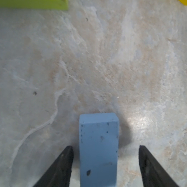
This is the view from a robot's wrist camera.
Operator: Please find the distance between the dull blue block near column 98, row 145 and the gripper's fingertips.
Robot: 1.6 centimetres
